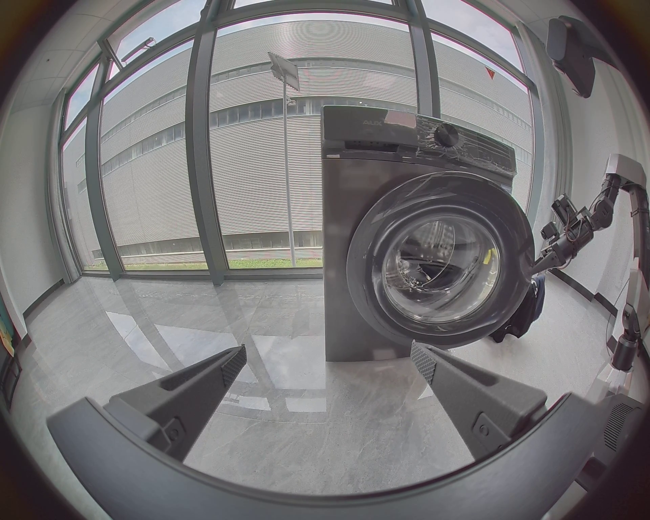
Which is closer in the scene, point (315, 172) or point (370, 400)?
point (370, 400)

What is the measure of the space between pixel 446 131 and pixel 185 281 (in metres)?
1.791

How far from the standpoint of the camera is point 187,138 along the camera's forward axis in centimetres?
76.9

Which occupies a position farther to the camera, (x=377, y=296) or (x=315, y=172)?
(x=315, y=172)

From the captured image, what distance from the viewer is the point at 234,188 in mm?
1066

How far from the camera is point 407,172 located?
0.356 metres

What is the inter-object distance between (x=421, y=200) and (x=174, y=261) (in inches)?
69.94

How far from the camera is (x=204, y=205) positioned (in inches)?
39.00

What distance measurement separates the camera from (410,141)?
320mm

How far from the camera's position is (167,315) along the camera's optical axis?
863 mm

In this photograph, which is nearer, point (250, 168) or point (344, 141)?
point (344, 141)

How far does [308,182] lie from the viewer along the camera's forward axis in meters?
1.066

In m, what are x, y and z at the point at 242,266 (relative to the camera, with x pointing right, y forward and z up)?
(-0.649, 1.321, -0.057)

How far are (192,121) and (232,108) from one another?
0.272 metres

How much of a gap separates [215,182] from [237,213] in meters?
0.277

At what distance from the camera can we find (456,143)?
1.015ft

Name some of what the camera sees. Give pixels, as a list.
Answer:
- machine [419,237]

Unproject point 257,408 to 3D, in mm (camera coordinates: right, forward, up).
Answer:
(-232, 475, -516)
